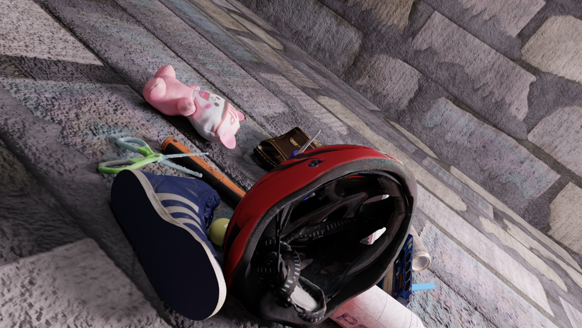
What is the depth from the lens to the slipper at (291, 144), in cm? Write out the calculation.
Edge pixels: (253, 151), (322, 145)
Physical span across the line of sight ≈ 16.7 cm
Span in the image = √((322 - 253)² + (151 - 145)²) = 69 px
Focal length ≈ 420 px
Depth = focal length · physical span / span in the image = 420 · 16.7 / 69 = 101.7 cm
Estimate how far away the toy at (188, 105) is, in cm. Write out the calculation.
Edge pixels: (144, 84), (236, 142)
Physical span across the line of sight ≈ 22.3 cm
Span in the image = √((236 - 144)² + (142 - 84)²) = 109 px
Depth = focal length · physical span / span in the image = 420 · 22.3 / 109 = 85.9 cm
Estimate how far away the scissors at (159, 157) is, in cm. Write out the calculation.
Edge pixels: (97, 170), (201, 173)
Physical span across the line of sight ≈ 16.0 cm
Span in the image = √((201 - 97)² + (173 - 170)²) = 104 px
Depth = focal length · physical span / span in the image = 420 · 16.0 / 104 = 64.6 cm
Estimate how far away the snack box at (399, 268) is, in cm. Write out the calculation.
Edge pixels: (412, 235), (379, 287)
Physical span across the line of sight ≈ 10.5 cm
Span in the image = √((412 - 379)² + (287 - 235)²) = 62 px
Depth = focal length · physical span / span in the image = 420 · 10.5 / 62 = 71.1 cm
